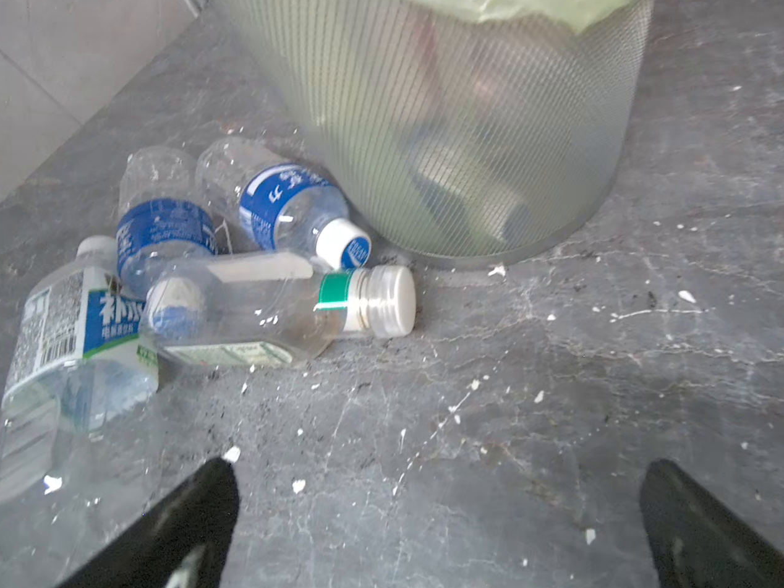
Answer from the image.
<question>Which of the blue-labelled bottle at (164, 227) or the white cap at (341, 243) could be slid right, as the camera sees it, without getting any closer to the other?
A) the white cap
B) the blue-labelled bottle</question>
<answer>A</answer>
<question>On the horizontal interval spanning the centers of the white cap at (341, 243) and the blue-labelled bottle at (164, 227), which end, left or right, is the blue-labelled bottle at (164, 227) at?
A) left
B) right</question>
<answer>A</answer>
